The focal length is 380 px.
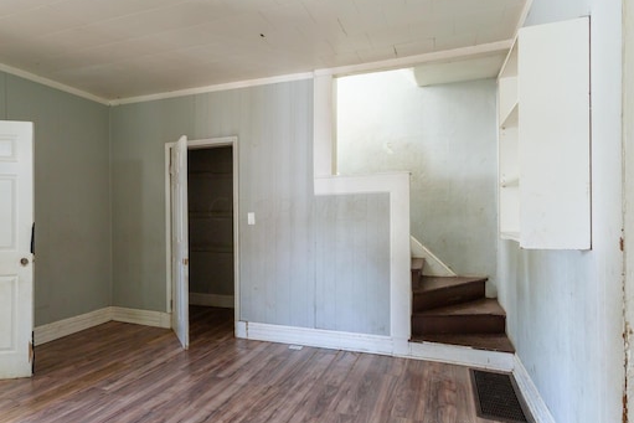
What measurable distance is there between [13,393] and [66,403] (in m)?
0.49

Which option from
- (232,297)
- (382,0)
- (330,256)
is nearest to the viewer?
(382,0)

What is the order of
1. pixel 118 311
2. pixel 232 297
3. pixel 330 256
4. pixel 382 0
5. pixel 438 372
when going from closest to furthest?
pixel 382 0
pixel 438 372
pixel 330 256
pixel 118 311
pixel 232 297

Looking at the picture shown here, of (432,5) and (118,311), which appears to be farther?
(118,311)

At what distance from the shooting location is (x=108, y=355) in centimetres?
330

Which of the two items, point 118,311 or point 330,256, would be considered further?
point 118,311

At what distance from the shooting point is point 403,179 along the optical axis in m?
3.45

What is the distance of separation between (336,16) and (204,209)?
365 centimetres

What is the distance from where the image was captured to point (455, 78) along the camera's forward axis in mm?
4106

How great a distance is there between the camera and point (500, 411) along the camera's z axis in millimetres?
2534

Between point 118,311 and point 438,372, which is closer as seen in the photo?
point 438,372

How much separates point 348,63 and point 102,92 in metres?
2.73

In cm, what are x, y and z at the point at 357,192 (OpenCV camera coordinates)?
(37, -17, 357)

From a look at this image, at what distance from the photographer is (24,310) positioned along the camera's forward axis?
2.88 metres

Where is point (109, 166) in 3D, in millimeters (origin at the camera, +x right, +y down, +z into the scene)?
(-2487, -536, 4380)

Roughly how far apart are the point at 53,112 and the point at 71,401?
2.81 metres

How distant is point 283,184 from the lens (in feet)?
12.5

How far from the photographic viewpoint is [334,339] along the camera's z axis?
3625 mm

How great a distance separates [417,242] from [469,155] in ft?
3.57

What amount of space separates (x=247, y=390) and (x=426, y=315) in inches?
66.7

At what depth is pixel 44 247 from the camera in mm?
3612

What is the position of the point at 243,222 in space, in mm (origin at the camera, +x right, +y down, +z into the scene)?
(-777, 116, 3948)

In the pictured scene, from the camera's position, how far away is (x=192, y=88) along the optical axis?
13.3ft
